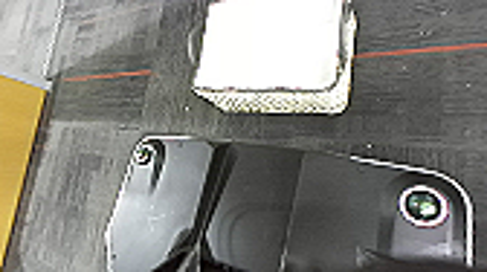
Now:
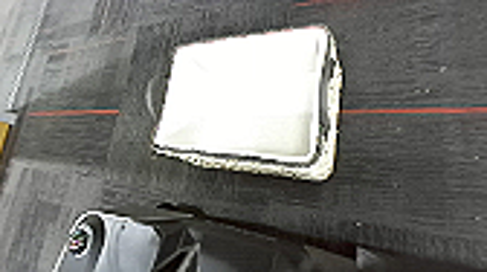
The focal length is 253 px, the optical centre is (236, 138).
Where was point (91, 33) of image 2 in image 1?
[118, 2]
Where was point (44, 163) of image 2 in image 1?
[83, 121]
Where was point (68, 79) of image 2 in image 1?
[99, 46]
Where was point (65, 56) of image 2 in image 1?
[94, 25]
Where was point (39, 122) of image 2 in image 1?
[74, 87]
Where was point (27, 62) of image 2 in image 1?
[56, 33]
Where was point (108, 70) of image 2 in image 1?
[138, 36]
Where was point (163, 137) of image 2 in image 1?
[202, 81]
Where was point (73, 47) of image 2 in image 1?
[102, 16]
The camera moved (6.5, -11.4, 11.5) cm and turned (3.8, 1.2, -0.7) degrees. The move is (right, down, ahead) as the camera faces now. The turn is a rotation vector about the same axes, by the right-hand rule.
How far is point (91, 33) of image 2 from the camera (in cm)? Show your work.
Same point in image 1: (118, 2)
Lens distortion: small
Without the rotation = (118, 2) rotated by (-3.8, -1.2, 0.7) degrees = (117, 20)
Shift in x = 117 − 91 = 26 px
Pixels from centre = 117 − 236 = -119 px
Depth = (focal length × move right − pixels from centre × move ahead) / shift = (253 × 6.5 − (-119) × 11.5) / 26 = (1644.5 − (-1368.5)) / 26 = 3013 / 26 = 115.9 cm
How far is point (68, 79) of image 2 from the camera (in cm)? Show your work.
Same point in image 1: (99, 46)
Lens distortion: small
Without the rotation = (99, 46) rotated by (-3.8, -1.2, 0.7) degrees = (96, 62)
Shift in x = 96 − 68 = 28 px
Pixels from centre = 96 − 236 = -140 px
Depth = (focal length × move right − pixels from centre × move ahead) / shift = (253 × 6.5 − (-140) × 11.5) / 28 = (1644.5 − (-1610)) / 28 = 3254.5 / 28 = 116.2 cm
